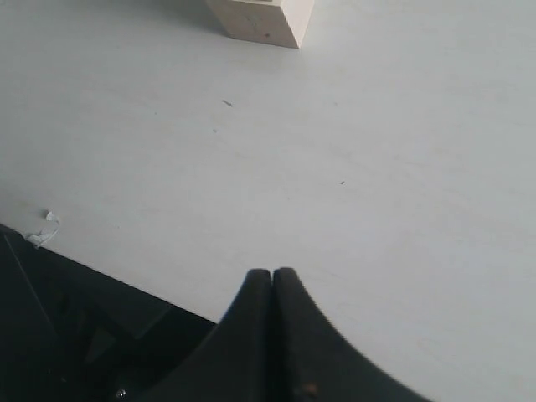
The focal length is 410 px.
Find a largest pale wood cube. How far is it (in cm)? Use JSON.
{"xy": [278, 23], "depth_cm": 38.4}
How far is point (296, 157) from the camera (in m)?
0.41
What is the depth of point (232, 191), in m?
0.42
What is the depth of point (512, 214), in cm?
34.4
